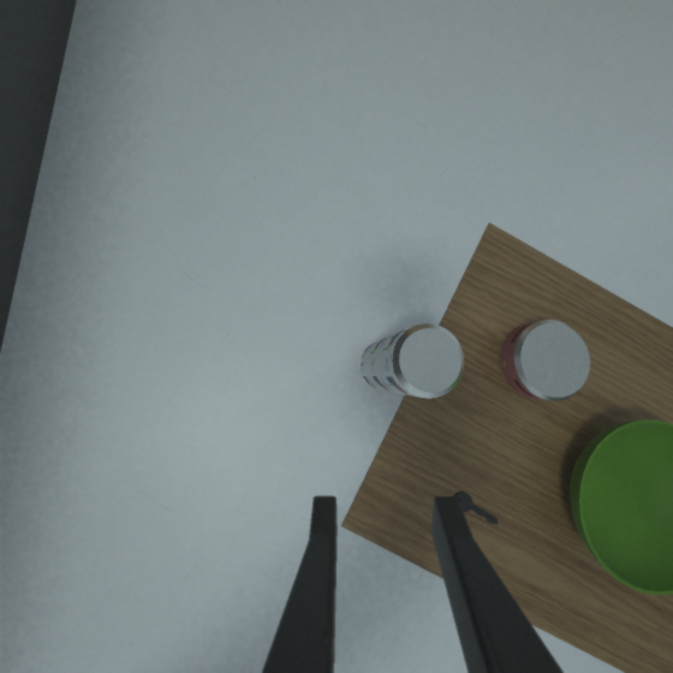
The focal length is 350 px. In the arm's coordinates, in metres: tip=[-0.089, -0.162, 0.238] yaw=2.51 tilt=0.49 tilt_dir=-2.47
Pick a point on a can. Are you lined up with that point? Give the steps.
Can: at (415, 362)
Spot straight below the gripper: (321, 412)
Offset right in the image ≈ 0.056 m
Offset up in the image ≈ 0.047 m
Image right, in the arm's axes = (cos(yaw), sin(yaw)) = (cos(2.51), sin(2.51)) = (-0.807, 0.590)
Image up, in the arm's axes = (-sin(yaw), cos(yaw)) = (-0.590, -0.807)
Move = offset right * image right + offset up * image up = 0.056 * (-0.807, 0.590) + 0.047 * (-0.590, -0.807) = (-0.073, -0.005) m
New position = tip + move = (-0.089, -0.162) + (-0.073, -0.005) = (-0.162, -0.167) m
Length of the move = sqrt((-0.073)^2 + (-0.005)^2) = 0.073 m
Lined up (within 0.02 m)? 0.073 >= 0.02, so no
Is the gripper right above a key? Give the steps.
Key: at (469, 506)
Spot straight below the gripper: (321, 412)
Offset right in the image ≈ 0.154 m
Offset up in the image ≈ -0.099 m
Image right, in the arm's axes = (cos(yaw), sin(yaw)) = (cos(2.51), sin(2.51)) = (-0.807, 0.590)
Image up, in the arm's axes = (-sin(yaw), cos(yaw)) = (-0.590, -0.807)
Move = offset right * image right + offset up * image up = 0.154 * (-0.807, 0.590) + (-0.099) * (-0.590, -0.807) = (-0.066, 0.171) m
New position = tip + move = (-0.089, -0.162) + (-0.066, 0.171) = (-0.155, 0.009) m
Length of the move = sqrt((-0.066)^2 + 0.171^2) = 0.183 m
Lined up (within 0.02 m)? 0.183 >= 0.02, so no
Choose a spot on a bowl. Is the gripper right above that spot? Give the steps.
Bowl: at (629, 504)
Spot straight below the gripper: (321, 412)
Offset right in the image ≈ 0.339 m
Offset up in the image ≈ -0.105 m
Image right, in the arm's axes = (cos(yaw), sin(yaw)) = (cos(2.51), sin(2.51)) = (-0.807, 0.590)
Image up, in the arm's axes = (-sin(yaw), cos(yaw)) = (-0.590, -0.807)
Move = offset right * image right + offset up * image up = 0.339 * (-0.807, 0.590) + (-0.105) * (-0.590, -0.807) = (-0.212, 0.285) m
New position = tip + move = (-0.089, -0.162) + (-0.212, 0.285) = (-0.301, 0.123) m
Length of the move = sqrt((-0.212)^2 + 0.285^2) = 0.355 m
Lined up (within 0.02 m)? 0.355 >= 0.02, so no
